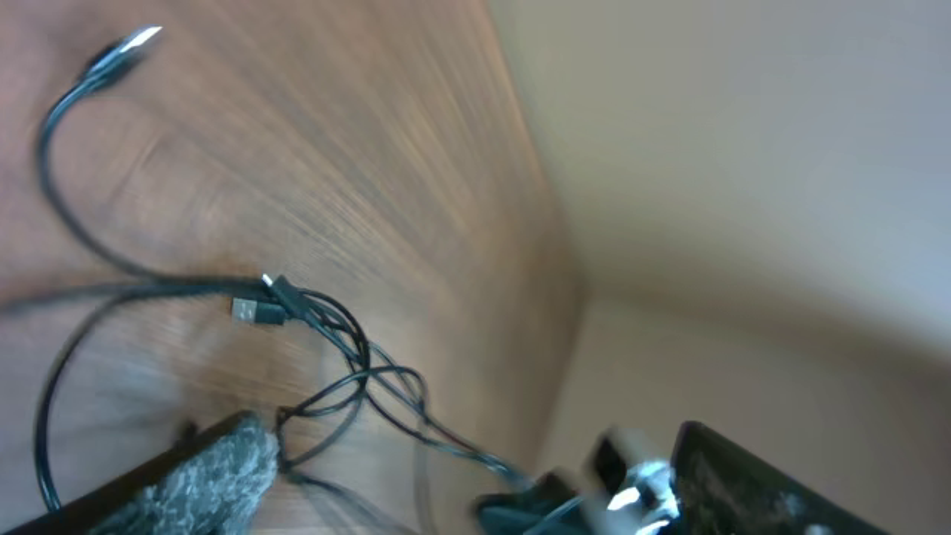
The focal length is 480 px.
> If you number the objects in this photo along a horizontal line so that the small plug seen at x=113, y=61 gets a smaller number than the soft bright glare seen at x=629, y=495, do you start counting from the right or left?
left
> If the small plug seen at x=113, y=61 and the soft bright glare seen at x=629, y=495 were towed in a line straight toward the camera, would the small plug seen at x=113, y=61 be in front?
yes
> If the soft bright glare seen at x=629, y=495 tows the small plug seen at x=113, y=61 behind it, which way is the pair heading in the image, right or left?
right
